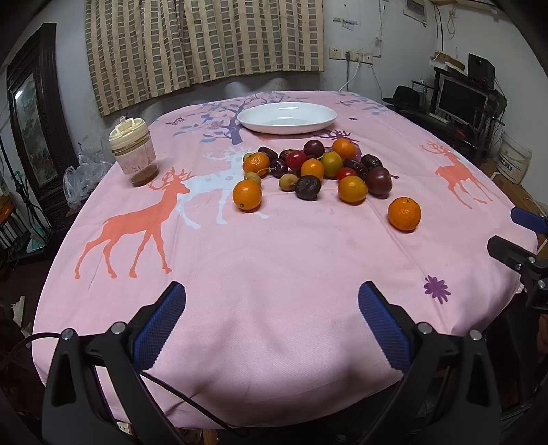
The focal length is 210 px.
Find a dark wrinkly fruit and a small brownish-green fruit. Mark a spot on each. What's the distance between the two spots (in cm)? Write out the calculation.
Dark wrinkly fruit: at (307, 187), depth ≈ 26.3 cm
Small brownish-green fruit: at (288, 181), depth ≈ 28.3 cm
Difference in the image plane ≈ 2.6 cm
Depth difference = 28.3 - 26.3 = 2.0 cm
Distance = √(difference in the image plane² + depth difference²) = √(2.6² + 2.0²) = 3.3 cm
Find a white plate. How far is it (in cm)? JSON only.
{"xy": [284, 118], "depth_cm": 53.6}
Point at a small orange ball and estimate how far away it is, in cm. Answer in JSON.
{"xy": [404, 211], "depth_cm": 20.9}
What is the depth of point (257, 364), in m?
0.133
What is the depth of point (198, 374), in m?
0.126
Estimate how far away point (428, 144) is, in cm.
39.2
